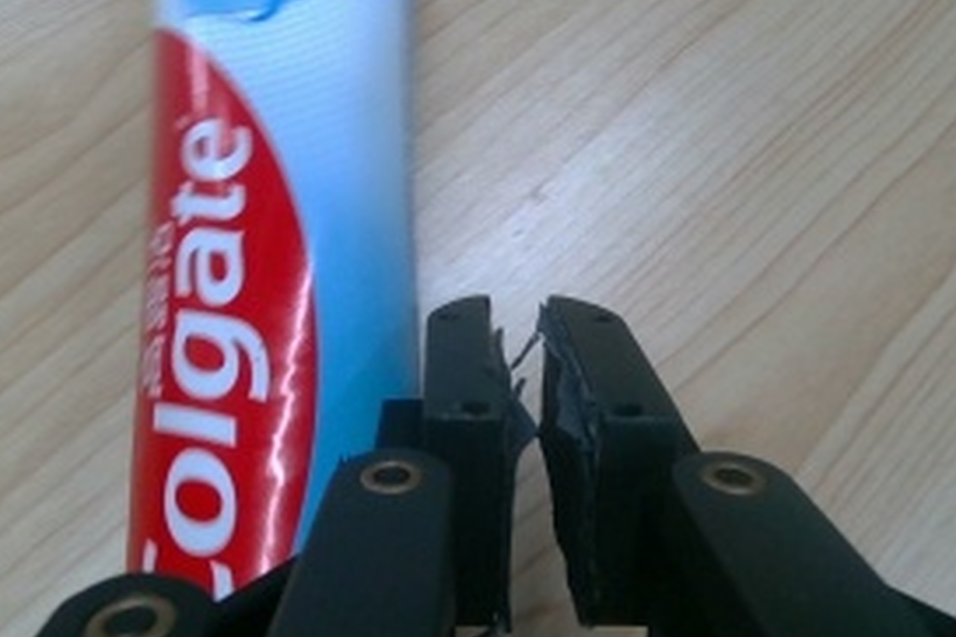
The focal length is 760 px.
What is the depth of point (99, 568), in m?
0.116
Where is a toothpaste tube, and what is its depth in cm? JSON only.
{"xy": [281, 306], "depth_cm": 10.1}
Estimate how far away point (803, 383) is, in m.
0.134
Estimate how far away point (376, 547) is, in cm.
6.6
